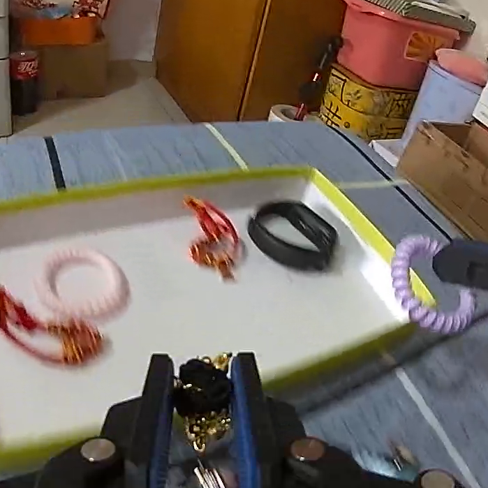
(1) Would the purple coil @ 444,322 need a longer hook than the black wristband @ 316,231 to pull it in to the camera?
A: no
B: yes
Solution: A
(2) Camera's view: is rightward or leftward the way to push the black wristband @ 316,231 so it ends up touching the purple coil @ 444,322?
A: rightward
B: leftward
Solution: A
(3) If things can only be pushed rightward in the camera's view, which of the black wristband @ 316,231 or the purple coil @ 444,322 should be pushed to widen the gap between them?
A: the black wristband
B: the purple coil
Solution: B
